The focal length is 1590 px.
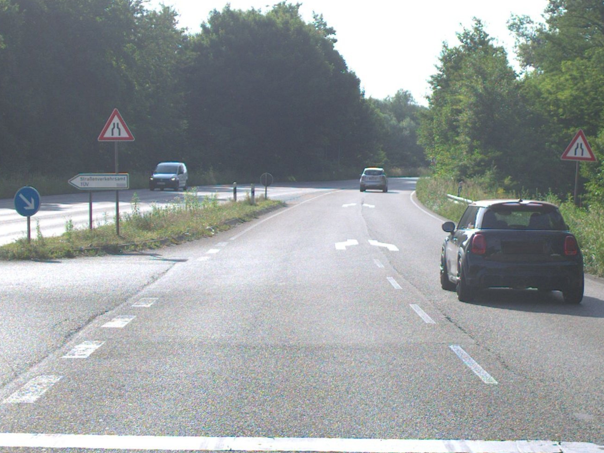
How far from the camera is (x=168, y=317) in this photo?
727 inches

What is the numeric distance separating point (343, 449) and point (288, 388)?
2.90 metres

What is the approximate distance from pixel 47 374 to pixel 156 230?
2507 centimetres

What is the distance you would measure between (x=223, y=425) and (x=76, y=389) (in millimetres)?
1980

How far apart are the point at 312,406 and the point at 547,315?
9011 mm

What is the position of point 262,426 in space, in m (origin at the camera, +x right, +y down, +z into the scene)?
(-0.26, 1.29, 10.35)

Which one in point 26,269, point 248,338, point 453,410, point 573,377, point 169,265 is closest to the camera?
point 453,410

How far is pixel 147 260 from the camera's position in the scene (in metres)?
30.4

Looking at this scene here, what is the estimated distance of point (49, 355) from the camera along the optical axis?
14.3m

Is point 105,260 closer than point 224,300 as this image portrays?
No

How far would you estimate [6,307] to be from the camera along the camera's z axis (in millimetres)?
19434

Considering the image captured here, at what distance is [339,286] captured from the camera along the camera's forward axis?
953 inches

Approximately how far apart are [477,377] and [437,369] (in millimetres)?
633

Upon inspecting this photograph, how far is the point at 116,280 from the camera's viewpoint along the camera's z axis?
24823mm

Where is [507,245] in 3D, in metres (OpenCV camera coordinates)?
(2.72, 0.25, 21.06)

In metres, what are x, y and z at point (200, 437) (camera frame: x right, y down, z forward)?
(-0.63, 1.29, 9.80)

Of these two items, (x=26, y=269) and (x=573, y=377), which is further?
(x=26, y=269)

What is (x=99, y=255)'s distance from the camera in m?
32.3

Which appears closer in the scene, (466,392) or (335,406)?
(335,406)

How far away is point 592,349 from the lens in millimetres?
15745

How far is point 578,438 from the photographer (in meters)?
9.99

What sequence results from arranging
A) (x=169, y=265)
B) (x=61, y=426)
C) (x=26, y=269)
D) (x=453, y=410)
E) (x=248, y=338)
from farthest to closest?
1. (x=169, y=265)
2. (x=26, y=269)
3. (x=248, y=338)
4. (x=453, y=410)
5. (x=61, y=426)

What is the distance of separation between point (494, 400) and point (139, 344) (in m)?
4.69
